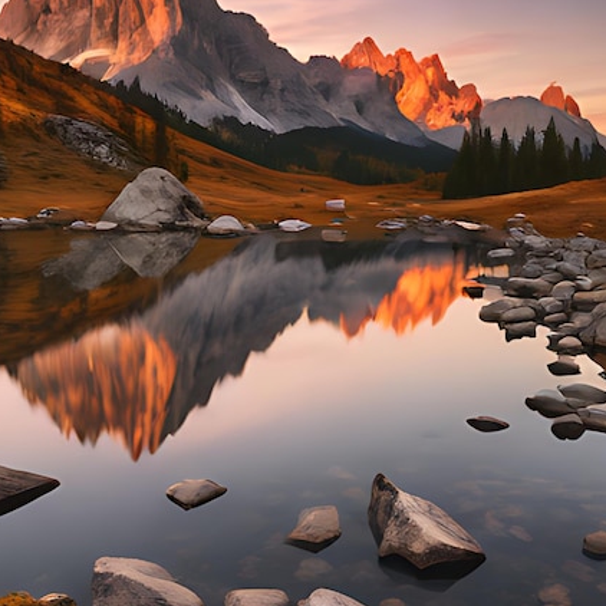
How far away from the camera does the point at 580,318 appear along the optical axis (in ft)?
58.6

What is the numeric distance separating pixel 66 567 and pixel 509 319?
15822 mm

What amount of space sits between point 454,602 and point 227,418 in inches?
234

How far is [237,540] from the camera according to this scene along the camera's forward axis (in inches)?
262

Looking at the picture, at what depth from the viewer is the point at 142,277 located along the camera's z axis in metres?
27.4

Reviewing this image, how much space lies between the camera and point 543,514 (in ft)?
24.1

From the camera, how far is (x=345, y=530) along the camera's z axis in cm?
688

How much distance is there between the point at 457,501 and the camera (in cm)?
772

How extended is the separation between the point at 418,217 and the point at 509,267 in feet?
122

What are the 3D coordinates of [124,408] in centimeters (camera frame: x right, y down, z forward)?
(-332, 195, 1112)

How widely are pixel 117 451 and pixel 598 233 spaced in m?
46.5

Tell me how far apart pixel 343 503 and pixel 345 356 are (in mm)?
8237

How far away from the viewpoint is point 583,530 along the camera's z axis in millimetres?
7020

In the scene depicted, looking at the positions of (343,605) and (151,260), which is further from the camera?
(151,260)

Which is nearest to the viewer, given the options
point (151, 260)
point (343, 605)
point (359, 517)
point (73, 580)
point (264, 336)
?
point (343, 605)

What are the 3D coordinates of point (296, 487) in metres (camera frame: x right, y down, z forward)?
(-0.09, 2.46, 8.09)

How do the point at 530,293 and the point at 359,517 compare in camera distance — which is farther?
the point at 530,293

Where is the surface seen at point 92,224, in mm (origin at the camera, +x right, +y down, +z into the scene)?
(-18591, -6909, 52701)

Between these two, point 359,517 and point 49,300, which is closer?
point 359,517

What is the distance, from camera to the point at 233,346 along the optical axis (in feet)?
54.3

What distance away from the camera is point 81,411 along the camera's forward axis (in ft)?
36.0

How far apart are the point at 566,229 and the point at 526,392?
4290 centimetres

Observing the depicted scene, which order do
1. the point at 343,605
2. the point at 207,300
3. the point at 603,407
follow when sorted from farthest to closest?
the point at 207,300
the point at 603,407
the point at 343,605
